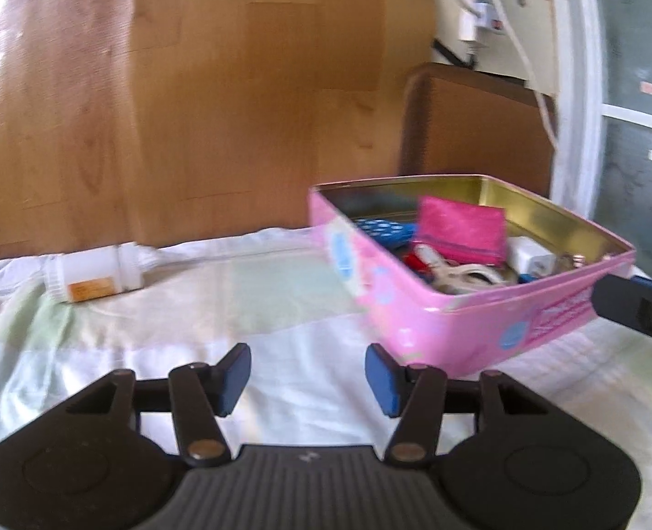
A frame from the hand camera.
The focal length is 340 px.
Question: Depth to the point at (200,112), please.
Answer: 37.0 centimeters

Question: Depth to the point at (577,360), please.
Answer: 21.5 centimeters

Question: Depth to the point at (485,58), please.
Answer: 44.5 centimeters

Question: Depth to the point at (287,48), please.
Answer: 36.2 centimeters

